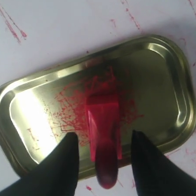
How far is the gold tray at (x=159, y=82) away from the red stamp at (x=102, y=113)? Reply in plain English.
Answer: Roughly 1.9 inches.
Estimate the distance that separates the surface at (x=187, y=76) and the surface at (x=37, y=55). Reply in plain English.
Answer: I'd say 4.0 inches.
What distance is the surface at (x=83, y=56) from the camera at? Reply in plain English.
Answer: Estimated at 5.5 inches.
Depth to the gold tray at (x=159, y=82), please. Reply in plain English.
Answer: Approximately 5.9 inches.
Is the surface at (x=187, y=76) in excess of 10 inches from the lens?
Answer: No.
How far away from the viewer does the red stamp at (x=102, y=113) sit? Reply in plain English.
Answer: 5.2 inches or so.
